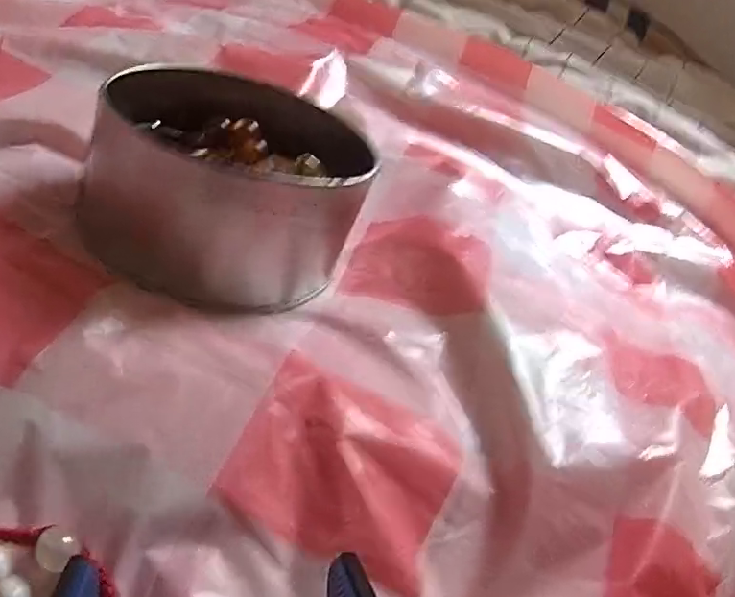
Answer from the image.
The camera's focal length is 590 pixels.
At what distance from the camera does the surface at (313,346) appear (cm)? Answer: Roughly 17.5 centimetres from the viewpoint.
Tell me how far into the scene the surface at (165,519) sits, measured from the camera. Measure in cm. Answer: About 11.6 centimetres.
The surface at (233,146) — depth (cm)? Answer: The surface at (233,146) sits about 21.8 centimetres away.
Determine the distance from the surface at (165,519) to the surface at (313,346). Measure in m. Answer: 0.073 metres or so.
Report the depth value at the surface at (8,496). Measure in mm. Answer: The depth is 108 millimetres.
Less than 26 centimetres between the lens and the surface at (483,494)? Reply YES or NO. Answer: YES
